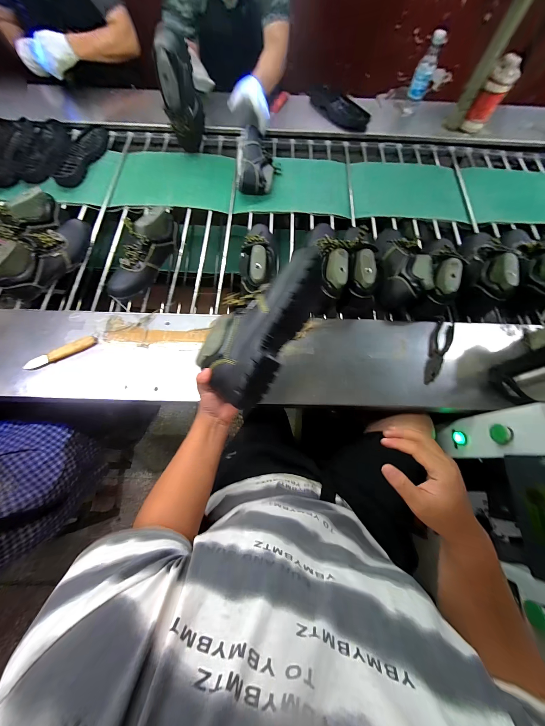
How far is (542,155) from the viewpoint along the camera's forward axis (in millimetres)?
1133

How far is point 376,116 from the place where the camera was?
1163mm

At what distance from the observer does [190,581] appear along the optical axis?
0.673ft

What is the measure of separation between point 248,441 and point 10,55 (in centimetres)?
209.8

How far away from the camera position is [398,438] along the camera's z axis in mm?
333

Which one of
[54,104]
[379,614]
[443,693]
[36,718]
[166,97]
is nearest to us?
[36,718]

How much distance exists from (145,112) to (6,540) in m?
1.905

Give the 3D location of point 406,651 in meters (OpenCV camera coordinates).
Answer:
(0.105, 0.226, 0.200)

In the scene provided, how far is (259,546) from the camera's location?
266 mm

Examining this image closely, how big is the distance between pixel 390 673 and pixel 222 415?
1.167 ft

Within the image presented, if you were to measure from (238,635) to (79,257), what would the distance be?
1.002m

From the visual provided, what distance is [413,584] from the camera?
286mm

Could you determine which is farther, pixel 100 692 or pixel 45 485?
pixel 45 485

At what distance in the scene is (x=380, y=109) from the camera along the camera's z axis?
1152mm

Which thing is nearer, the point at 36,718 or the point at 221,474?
the point at 36,718

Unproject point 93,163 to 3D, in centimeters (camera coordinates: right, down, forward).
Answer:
(-69.5, -77.7, 99.3)

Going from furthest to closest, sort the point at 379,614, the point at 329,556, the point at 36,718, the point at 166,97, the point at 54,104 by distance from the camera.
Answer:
the point at 54,104 > the point at 166,97 > the point at 329,556 > the point at 379,614 > the point at 36,718

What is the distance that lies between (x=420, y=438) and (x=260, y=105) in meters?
1.208

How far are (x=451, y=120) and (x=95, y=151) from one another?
4.801ft

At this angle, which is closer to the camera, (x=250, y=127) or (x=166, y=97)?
(x=166, y=97)

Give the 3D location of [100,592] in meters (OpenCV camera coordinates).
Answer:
(-0.125, 0.167, 0.186)

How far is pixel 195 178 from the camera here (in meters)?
0.967

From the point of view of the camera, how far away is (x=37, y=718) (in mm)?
130
